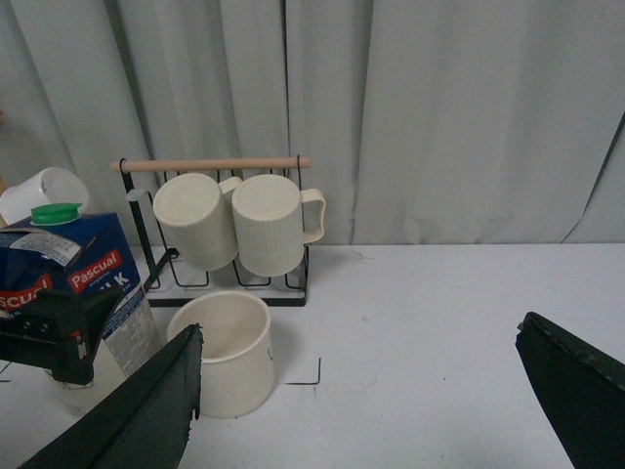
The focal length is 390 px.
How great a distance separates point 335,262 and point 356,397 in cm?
24.2

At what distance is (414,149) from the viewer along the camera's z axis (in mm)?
519

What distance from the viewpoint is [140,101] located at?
0.521 m

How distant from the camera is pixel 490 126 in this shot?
502 millimetres

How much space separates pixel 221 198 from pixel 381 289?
249 mm

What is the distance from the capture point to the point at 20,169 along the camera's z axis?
1.829 feet

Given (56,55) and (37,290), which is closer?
(37,290)

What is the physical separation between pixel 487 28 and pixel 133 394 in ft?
1.680

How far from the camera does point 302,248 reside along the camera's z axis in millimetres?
477

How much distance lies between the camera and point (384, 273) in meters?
0.566

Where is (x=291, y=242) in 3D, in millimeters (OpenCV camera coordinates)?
(-24, 4, 445)

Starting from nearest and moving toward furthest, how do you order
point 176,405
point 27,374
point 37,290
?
point 176,405
point 37,290
point 27,374

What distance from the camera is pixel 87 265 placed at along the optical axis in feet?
0.973

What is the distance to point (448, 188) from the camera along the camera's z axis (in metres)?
0.556

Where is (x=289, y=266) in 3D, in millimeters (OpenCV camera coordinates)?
(-28, 32, 467)

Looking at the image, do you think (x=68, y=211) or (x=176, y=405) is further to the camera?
(x=68, y=211)

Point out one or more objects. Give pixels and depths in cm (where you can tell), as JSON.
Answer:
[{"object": "white worktop", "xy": [430, 312], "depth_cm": 49.2}, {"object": "milk", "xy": [72, 284], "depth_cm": 28.5}, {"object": "cup", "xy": [227, 352]}]

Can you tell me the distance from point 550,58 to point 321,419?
1.571 ft
